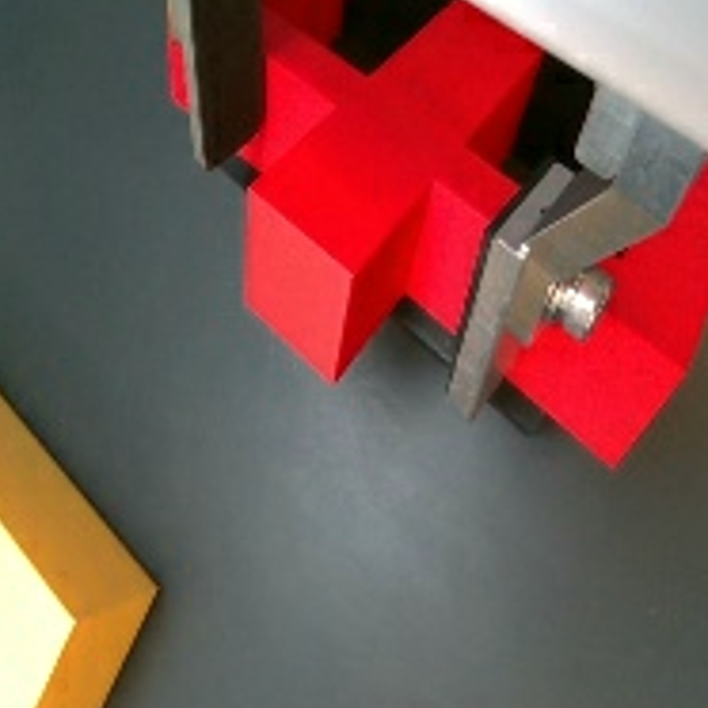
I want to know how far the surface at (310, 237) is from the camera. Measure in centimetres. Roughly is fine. Approximately 13 centimetres
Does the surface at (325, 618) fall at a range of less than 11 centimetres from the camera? No
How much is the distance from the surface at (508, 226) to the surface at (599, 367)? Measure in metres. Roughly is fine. Approximately 0.05 metres
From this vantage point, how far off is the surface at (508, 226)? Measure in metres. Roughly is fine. Approximately 0.11 metres
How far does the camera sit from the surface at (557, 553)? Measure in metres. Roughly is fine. Approximately 0.20 metres
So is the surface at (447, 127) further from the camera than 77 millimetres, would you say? Yes
